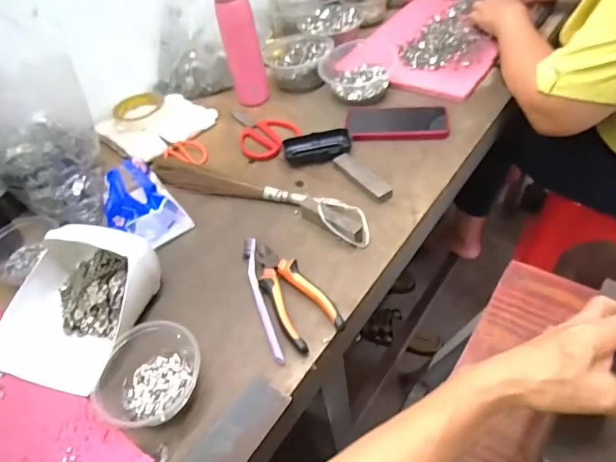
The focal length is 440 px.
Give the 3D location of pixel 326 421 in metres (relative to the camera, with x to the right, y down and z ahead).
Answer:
(0.024, 0.254, 0.583)

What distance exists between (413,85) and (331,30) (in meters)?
0.216

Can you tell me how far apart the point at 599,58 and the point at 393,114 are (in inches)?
11.47

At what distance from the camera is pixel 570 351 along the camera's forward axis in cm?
31.9

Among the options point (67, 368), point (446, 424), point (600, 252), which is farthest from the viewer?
point (600, 252)

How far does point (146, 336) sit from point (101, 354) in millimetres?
60

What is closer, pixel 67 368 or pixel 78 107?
pixel 67 368

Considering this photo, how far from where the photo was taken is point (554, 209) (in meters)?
1.025

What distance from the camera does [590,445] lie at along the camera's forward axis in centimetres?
34.8

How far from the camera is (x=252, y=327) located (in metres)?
0.510

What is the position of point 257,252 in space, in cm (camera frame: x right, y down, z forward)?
(-6.6, 2.7, 55.7)

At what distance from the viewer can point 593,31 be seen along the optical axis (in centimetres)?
62.5

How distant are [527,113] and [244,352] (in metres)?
0.573

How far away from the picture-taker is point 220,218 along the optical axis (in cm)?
62.4

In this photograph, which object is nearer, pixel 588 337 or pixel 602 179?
pixel 588 337

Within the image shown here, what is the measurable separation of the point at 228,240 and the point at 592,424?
43.9cm

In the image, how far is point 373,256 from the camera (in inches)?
21.82

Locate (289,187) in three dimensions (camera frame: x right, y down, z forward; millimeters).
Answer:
(-28, -65, 651)

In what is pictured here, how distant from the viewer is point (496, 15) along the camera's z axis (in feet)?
2.712

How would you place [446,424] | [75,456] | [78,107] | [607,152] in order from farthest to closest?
[607,152]
[78,107]
[75,456]
[446,424]

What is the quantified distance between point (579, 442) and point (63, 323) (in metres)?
0.538

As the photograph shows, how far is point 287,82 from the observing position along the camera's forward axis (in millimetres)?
807

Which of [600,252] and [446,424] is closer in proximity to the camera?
[446,424]
